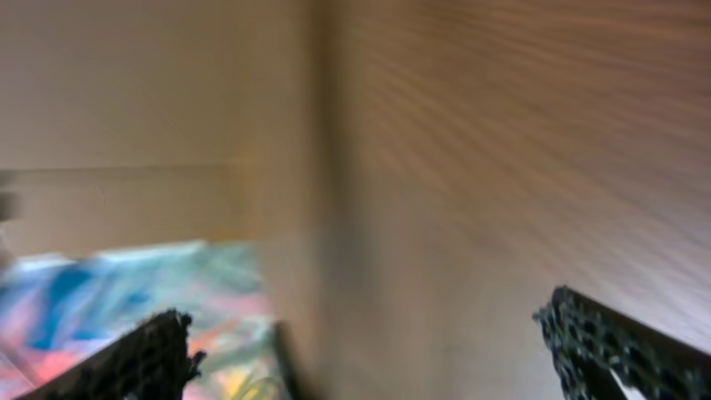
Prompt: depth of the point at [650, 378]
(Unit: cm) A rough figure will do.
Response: Around 6 cm.

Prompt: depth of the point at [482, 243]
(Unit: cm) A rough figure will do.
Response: Around 18 cm.

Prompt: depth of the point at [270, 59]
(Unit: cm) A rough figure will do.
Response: Around 52 cm.

